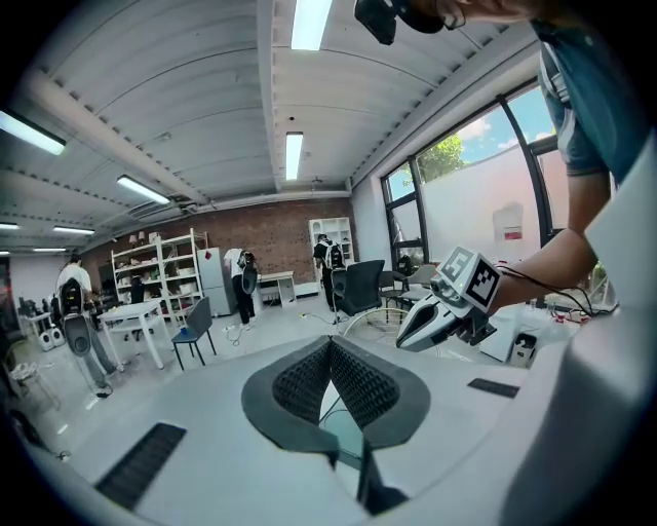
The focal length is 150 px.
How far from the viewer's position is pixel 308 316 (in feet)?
9.614

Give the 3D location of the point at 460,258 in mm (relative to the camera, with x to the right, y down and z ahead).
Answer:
(185, -2, 183)

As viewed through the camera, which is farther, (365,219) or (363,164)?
(365,219)

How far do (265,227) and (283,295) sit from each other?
72.47 inches

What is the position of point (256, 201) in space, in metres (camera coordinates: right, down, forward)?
(-1.840, -1.438, 3.508)

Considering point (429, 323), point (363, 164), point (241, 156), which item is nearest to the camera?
point (429, 323)

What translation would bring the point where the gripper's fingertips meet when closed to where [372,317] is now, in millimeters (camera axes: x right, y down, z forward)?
(731, 977, 2480)

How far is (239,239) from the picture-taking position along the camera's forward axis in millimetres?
3738

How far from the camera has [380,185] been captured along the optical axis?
3406 mm

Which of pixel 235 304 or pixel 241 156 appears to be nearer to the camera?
pixel 241 156

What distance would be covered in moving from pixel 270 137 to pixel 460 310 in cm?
257.7

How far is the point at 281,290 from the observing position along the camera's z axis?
367.5 cm

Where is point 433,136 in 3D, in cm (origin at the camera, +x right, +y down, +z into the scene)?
(162.2, -194.1, 177.3)

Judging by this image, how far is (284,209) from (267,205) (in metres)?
0.475

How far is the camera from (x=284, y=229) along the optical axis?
4.024 metres

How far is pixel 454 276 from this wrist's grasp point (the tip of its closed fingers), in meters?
0.181

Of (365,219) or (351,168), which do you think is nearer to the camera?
(351,168)

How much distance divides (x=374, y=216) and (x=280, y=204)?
244.9 centimetres

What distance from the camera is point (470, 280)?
156 mm

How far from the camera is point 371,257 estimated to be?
13.296 feet

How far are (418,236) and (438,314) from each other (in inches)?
124.27

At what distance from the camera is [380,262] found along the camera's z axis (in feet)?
6.072

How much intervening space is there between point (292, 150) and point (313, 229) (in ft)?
7.336

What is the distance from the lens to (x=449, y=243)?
2195mm

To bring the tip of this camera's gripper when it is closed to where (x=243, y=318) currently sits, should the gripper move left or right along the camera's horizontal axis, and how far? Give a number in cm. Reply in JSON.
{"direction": "left", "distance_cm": 162.5}

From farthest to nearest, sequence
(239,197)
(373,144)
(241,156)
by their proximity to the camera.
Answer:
1. (239,197)
2. (373,144)
3. (241,156)

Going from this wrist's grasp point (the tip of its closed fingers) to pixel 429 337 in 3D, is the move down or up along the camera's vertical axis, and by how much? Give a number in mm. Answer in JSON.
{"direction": "down", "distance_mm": 58}
